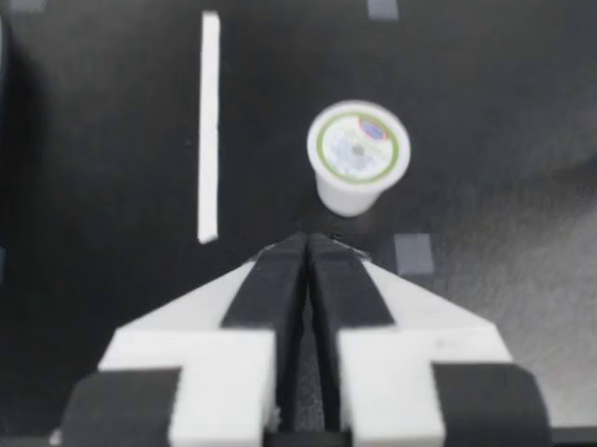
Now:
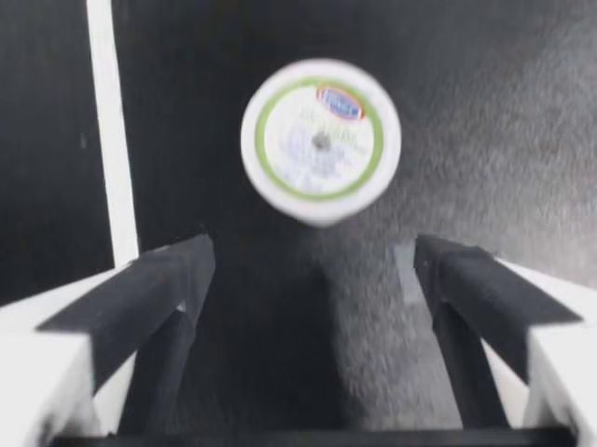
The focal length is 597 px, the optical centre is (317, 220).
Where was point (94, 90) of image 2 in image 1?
[200, 111]
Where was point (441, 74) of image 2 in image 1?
[435, 134]
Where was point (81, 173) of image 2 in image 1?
[184, 162]
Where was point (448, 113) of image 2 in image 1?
[437, 159]
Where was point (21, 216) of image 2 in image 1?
[138, 183]
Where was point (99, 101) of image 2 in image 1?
[203, 119]
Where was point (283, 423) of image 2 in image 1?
[304, 346]
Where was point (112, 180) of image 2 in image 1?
[205, 169]
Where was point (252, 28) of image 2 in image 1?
[312, 88]
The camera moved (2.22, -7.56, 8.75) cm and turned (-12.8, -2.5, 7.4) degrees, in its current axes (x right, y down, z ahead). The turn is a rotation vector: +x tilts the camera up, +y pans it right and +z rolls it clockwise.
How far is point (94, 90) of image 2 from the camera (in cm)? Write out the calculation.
Same point in image 1: (200, 111)
Lens distortion: small
Corrected for the turn = (200, 111) rotated by (12.8, 2.5, -7.4) degrees = (197, -17)
Parallax in y = -17 - 90 = -107 px
Pixels from centre = -17 - 220 = -237 px
Depth = (focal length × move down - pixels from centre × move ahead) / parallax = (597 × (-7.56) - (-237) × 8.75) / (-107) = (-4513.32 - (-2073.75)) / (-107) = -2439.57 / (-107) = 22.8 cm
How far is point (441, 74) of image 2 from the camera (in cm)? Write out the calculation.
Same point in image 1: (435, 134)
Lens distortion: small
Corrected for the turn = (435, 134) rotated by (12.8, 2.5, -7.4) degrees = (449, -28)
Parallax in y = -28 - 74 = -102 px
Pixels from centre = -28 - 220 = -248 px
Depth = (focal length × move down - pixels from centre × move ahead) / parallax = (597 × (-7.56) - (-248) × 8.75) / (-102) = (-4513.32 - (-2170)) / (-102) = -2343.32 / (-102) = 23.0 cm
